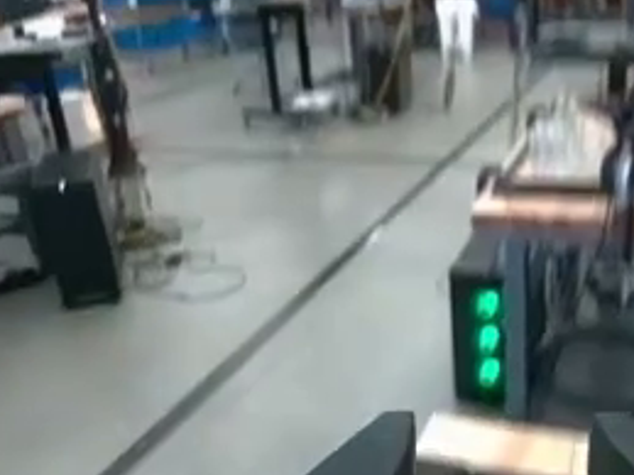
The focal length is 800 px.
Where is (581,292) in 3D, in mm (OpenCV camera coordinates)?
(969, 200, 2803)

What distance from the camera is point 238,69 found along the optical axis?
21.608ft

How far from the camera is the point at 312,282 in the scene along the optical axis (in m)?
3.613

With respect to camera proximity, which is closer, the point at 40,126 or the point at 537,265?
the point at 537,265

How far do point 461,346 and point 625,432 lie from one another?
2.434 meters

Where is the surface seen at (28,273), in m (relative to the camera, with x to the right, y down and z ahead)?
(-1.319, 0.178, 3.920)

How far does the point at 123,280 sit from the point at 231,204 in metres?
1.088

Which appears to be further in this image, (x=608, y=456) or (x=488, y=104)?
(x=488, y=104)

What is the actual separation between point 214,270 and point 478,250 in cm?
169.8

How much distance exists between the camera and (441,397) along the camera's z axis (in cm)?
263.1

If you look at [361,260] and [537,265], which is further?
[361,260]

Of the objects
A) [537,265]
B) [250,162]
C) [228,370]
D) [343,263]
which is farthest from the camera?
[250,162]

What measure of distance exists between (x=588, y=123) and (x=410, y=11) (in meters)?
3.892

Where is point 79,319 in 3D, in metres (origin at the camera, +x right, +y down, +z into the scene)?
(-0.983, 0.355, 3.510)

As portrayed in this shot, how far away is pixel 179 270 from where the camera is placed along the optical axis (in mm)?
3895

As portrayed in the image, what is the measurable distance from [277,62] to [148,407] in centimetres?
384.6

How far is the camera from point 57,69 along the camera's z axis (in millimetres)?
4047

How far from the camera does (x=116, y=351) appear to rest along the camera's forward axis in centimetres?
320.3

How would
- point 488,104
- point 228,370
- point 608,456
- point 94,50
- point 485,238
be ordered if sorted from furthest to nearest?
point 488,104, point 94,50, point 228,370, point 485,238, point 608,456

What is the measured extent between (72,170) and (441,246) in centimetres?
169.7

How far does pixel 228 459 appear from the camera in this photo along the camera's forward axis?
2.441 metres

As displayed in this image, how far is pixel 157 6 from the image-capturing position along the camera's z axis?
20.407 feet

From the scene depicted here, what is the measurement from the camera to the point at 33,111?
3.930 m
